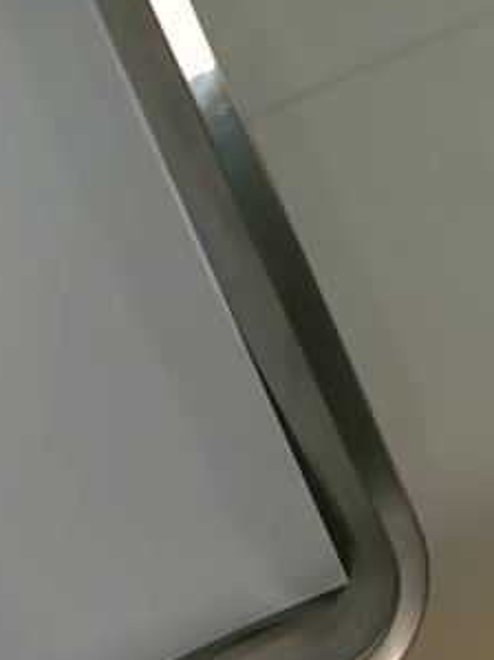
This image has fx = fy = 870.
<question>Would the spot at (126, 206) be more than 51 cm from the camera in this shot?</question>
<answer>No</answer>
